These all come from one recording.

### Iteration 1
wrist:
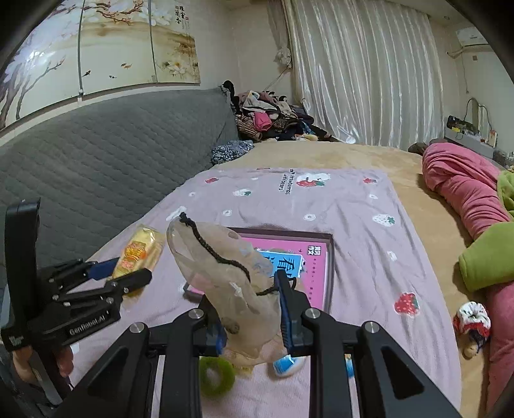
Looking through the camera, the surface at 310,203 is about 64.3 centimeters away.
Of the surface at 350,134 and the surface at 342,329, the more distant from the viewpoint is the surface at 350,134.

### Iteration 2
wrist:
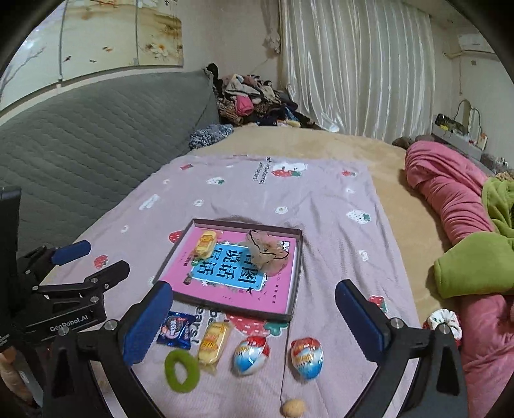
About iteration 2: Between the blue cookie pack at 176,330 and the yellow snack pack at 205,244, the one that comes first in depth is the blue cookie pack.
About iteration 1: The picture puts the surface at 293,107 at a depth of 208.3 centimeters.

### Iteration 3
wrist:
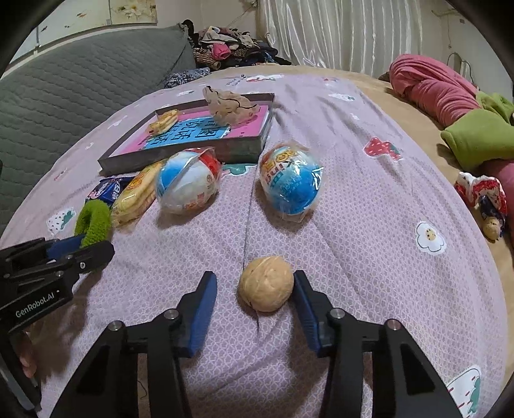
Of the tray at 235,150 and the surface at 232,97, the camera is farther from the surface at 232,97.
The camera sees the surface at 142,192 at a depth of 17.5 centimeters.
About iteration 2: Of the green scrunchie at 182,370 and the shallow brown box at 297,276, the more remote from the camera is the shallow brown box.
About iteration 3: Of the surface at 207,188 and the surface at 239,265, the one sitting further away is the surface at 207,188.
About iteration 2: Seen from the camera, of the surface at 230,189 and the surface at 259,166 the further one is the surface at 259,166.
